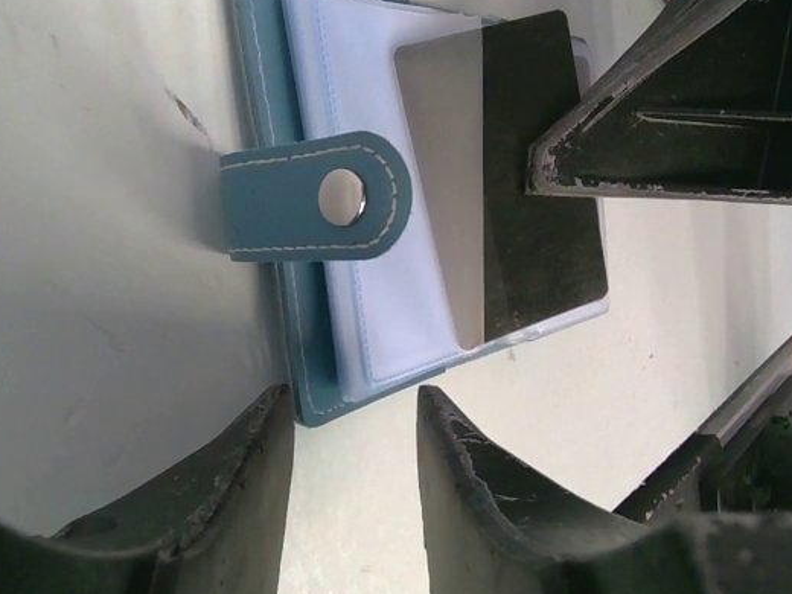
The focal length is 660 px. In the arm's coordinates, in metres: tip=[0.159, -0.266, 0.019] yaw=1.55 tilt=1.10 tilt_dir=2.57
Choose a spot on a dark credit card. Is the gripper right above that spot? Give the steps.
Dark credit card: at (526, 212)
Where the gripper would land: (328, 397)
Offset right in the picture ~ 0.067 m
Offset up in the picture ~ 0.048 m
Picture right, in the arm's axes = (cos(yaw), sin(yaw)) = (cos(1.55), sin(1.55)) = (0.021, 1.000)
Picture up, in the arm's axes = (-sin(yaw), cos(yaw)) = (-1.000, 0.021)
Move = offset right * picture right + offset up * picture up = 0.067 * (0.021, 1.000) + 0.048 * (-1.000, 0.021) = (-0.047, 0.068) m
New position = tip + move = (0.159, -0.266) + (-0.047, 0.068) = (0.112, -0.198) m
Length of the move = sqrt((-0.047)**2 + 0.068**2) = 0.083 m
Lined up (within 0.02 m)? 0.083 >= 0.02, so no
